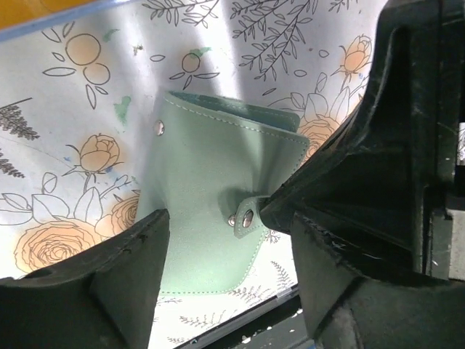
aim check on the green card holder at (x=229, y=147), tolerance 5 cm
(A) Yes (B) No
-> (A) Yes
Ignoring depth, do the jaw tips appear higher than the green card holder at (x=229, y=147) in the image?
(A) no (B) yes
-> (A) no
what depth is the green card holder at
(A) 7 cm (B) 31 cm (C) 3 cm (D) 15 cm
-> (D) 15 cm
